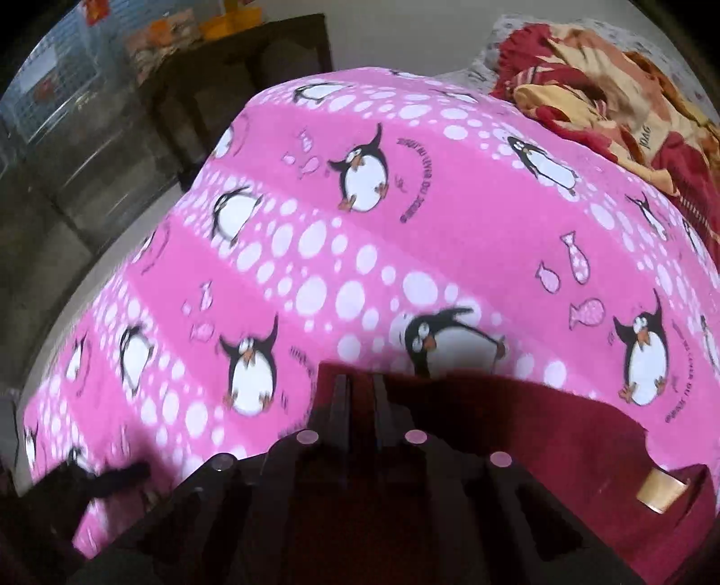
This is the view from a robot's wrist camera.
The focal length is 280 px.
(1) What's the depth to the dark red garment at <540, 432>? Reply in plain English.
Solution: The camera depth at the dark red garment at <540, 432> is 3.6 inches.
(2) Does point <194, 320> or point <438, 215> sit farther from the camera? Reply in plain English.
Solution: Between point <438, 215> and point <194, 320>, the one that lies farther from the camera is point <194, 320>.
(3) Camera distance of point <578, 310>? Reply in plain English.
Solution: Point <578, 310> has a depth from the camera of 3.9 inches.
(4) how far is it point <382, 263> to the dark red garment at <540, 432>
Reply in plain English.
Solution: Point <382, 263> and the dark red garment at <540, 432> sit about 4.6 inches from each other.
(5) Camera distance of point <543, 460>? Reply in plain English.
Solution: Looking through the camera, point <543, 460> is about 3.4 inches away.
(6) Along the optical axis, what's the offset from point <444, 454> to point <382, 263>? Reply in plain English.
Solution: The depth of point <382, 263> minus the depth of point <444, 454> comes out to 3.1 inches.
